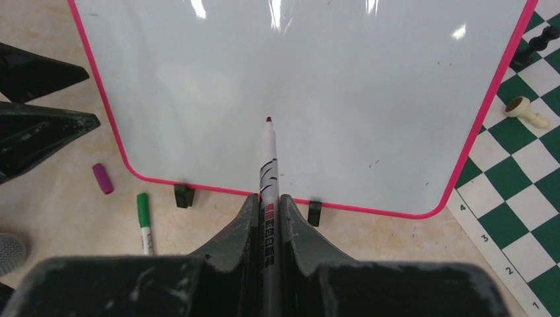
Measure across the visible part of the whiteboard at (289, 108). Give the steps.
Actual size ≈ 34.9 cm
Opposite edges: (106, 108), (487, 108)
Size in the image = 487 − 106 = 381 px
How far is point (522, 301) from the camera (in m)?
0.284
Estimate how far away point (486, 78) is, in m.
0.211
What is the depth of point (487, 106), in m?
0.221
